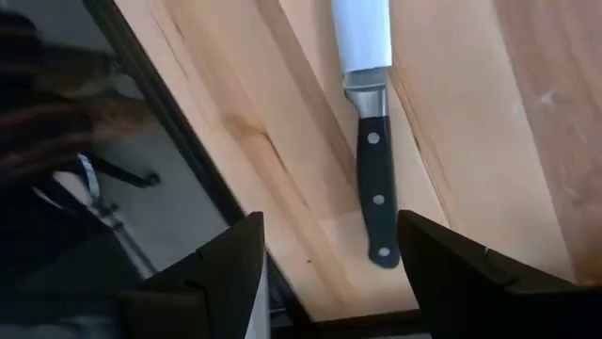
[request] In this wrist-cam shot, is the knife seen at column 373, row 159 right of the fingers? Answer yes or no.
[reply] Yes.
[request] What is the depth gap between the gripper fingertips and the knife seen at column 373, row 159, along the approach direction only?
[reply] 2.6 inches.
